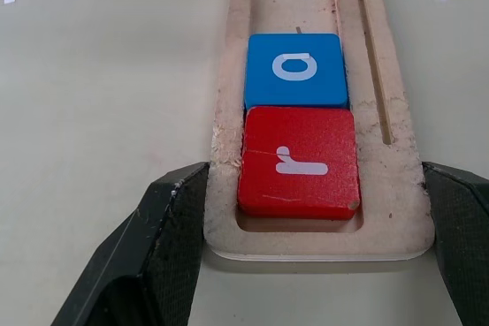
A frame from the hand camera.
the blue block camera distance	11 cm
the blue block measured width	3 cm
